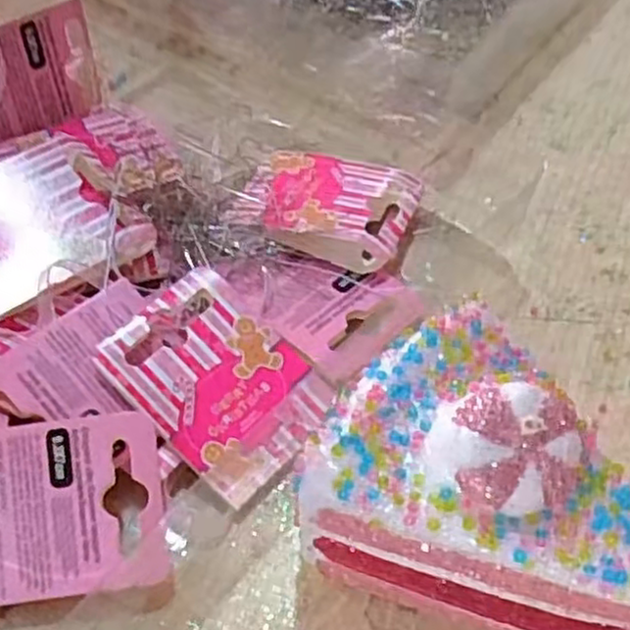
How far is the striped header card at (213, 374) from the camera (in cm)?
21.0
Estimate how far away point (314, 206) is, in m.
0.243
